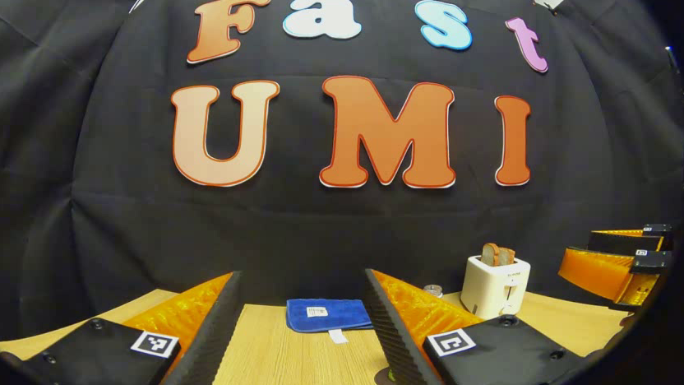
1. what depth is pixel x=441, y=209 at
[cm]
It's 66.0 centimeters away.
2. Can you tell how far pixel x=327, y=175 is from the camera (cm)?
Close to 63.6 centimeters.
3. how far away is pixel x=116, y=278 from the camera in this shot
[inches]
It's 21.0 inches away.
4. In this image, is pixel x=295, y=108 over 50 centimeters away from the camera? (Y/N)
Y.
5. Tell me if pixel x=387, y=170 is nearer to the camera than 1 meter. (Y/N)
Y.
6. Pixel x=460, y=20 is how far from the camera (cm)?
Somewhere near 66.4 centimeters.
